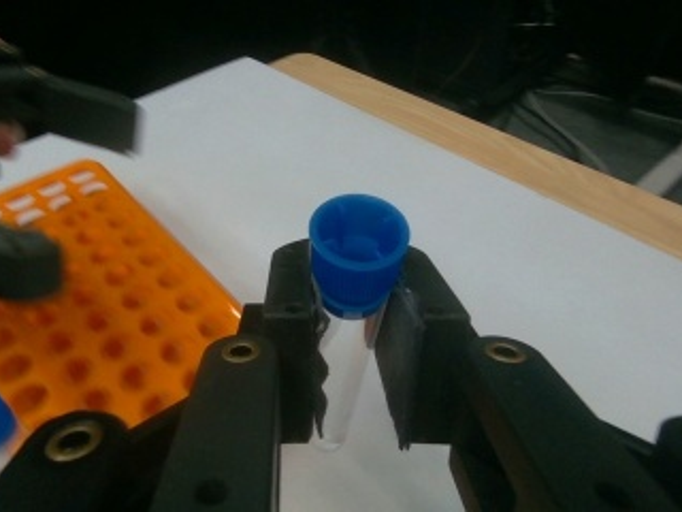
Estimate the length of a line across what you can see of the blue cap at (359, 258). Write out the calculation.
Physical size: about 1.8 cm
Opposite edges: (359, 195), (359, 314)
Size in the image = 314 - 195 = 119 px
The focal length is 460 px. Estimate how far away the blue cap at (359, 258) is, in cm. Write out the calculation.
Distance from the camera = focal length * physical size / size in the image = 460 * 1.8 / 119 = 7.0 cm
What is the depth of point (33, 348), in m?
0.23
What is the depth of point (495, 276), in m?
0.32
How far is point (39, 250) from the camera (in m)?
0.13
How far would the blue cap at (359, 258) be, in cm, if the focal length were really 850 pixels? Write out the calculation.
Distance from the camera = focal length * physical size / size in the image = 850 * 1.8 / 119 = 12.9 cm
